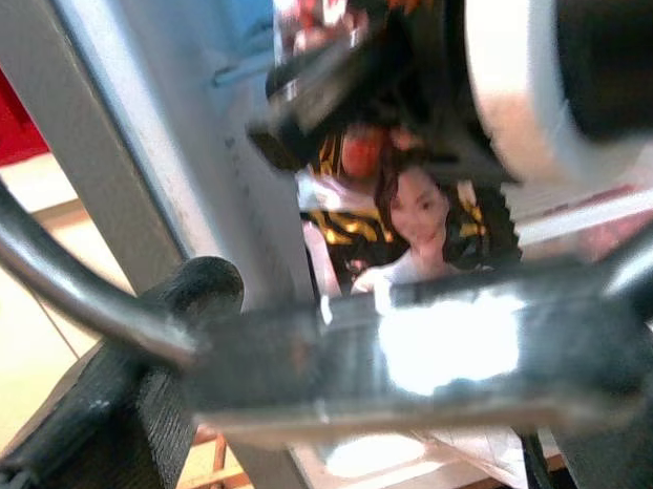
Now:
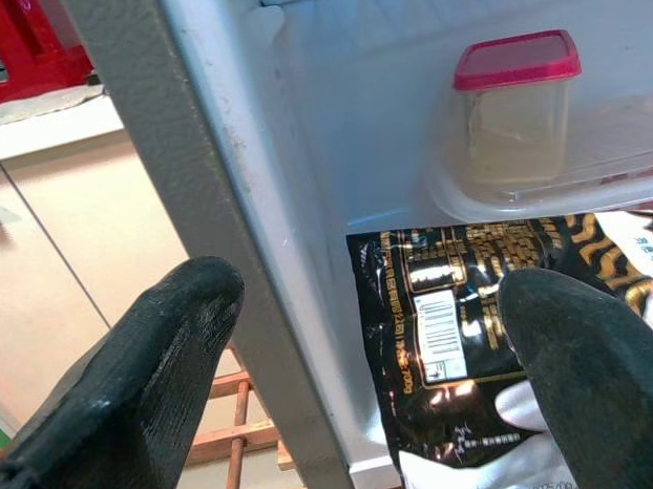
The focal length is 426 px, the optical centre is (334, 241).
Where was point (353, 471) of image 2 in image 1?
out of view
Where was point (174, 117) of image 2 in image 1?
[125, 195]
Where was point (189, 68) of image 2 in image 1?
[135, 156]
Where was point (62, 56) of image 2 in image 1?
hidden
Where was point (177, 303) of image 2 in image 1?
on the gripper
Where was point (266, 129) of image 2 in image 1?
[207, 197]
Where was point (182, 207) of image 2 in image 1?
[136, 268]
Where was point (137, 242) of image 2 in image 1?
hidden
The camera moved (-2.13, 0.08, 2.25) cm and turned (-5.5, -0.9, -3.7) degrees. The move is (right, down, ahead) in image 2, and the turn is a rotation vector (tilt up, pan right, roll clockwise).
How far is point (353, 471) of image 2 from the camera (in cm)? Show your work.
Same point in image 1: out of view, so can't triangulate
Depth: about 20.2 cm
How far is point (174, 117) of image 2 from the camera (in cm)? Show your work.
Same point in image 1: (125, 195)
Lens distortion: small
Corrected for the turn = (125, 195) rotated by (5.5, 0.9, 3.7) degrees = (135, 140)
Disparity in x = 135 - 174 = -39 px
Pixels from centre = 135 - 334 = -199 px
Depth = (focal length * move right - pixels from centre * move ahead) / disparity = (426 * (-2.13) - (-199) * 2.25) / (-39) = (-907.38 - (-447.75)) / (-39) = -459.63 / (-39) = 11.8 cm
